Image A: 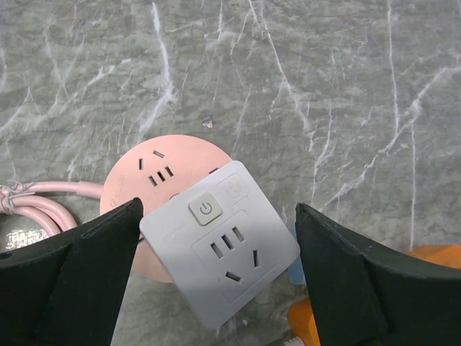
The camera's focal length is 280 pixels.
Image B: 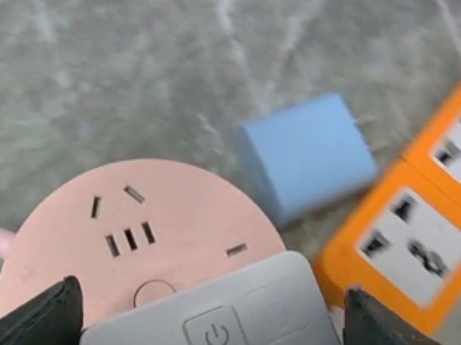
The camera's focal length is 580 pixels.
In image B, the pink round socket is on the left.
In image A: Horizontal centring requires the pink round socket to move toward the right.
